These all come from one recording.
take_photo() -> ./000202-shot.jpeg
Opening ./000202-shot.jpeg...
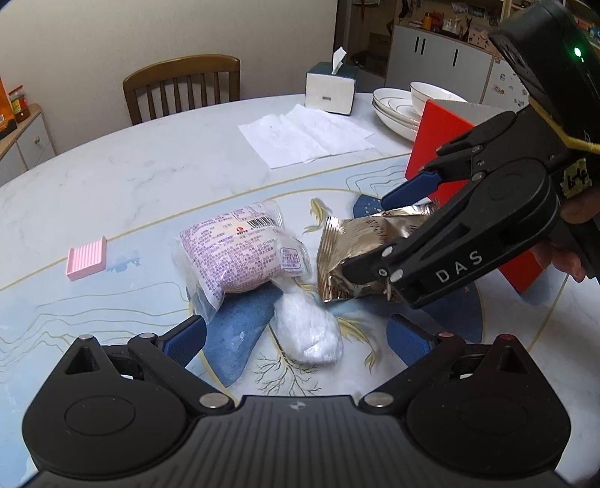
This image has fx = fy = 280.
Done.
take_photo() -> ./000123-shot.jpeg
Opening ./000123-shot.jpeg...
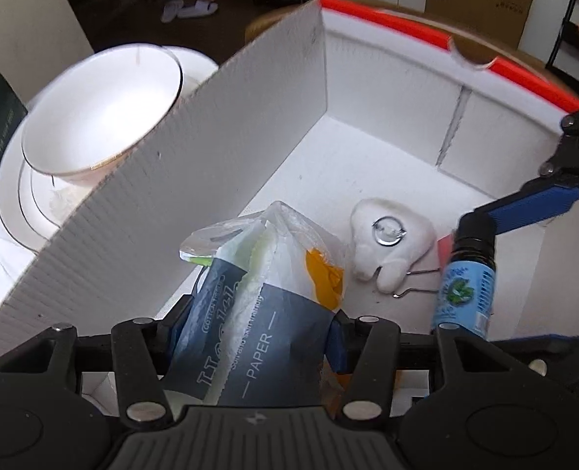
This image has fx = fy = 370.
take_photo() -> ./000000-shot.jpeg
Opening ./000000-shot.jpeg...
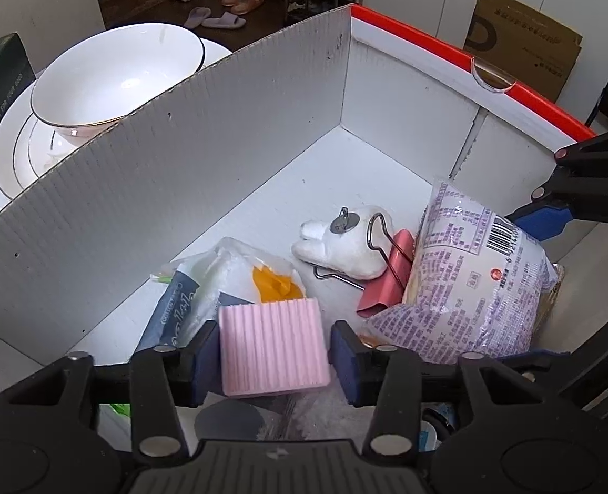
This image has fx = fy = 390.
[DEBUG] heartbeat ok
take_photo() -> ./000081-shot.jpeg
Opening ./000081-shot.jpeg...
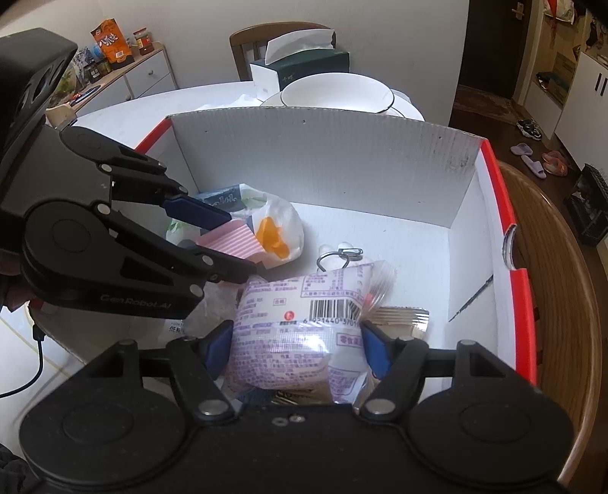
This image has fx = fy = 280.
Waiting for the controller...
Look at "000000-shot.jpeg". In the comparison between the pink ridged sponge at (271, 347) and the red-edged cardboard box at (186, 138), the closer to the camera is the pink ridged sponge.
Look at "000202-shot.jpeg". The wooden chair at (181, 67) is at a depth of 0.81 meters.
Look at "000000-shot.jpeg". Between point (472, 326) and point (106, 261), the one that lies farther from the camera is point (106, 261).
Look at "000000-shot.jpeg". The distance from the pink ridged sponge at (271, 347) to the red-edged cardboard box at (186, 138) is 0.11 meters.
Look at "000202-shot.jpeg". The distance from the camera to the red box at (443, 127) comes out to 0.25 meters.
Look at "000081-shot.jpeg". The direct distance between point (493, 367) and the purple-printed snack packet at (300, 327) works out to 0.07 meters.
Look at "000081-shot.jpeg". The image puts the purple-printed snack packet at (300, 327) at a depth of 0.11 meters.
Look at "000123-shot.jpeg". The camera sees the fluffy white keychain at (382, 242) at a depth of 0.20 meters.
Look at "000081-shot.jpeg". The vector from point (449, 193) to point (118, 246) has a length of 0.24 meters.
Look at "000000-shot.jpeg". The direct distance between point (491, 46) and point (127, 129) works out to 1.56 meters.
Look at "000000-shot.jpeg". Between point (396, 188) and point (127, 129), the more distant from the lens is point (396, 188).
